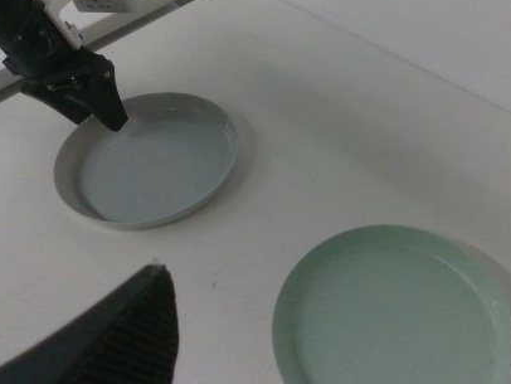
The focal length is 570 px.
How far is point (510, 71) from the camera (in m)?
0.610
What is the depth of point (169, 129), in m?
0.639
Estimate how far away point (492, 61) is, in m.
0.619
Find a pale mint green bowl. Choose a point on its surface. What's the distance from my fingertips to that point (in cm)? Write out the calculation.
Where the fingertips would meet: pixel (350, 308), depth ≈ 11.9 cm
Pale mint green bowl: pixel (392, 314), depth ≈ 48.1 cm
Ahead = object depth − fingertip depth = 48.1 − 11.9 = 36.2 cm
Right of the fingertips ≈ 5.5 cm
Down from the fingertips ≈ 10.1 cm
Distance = √(ahead² + right² + down²) = √(36.2² + 5.5² + 10.1²) = 38.0 cm
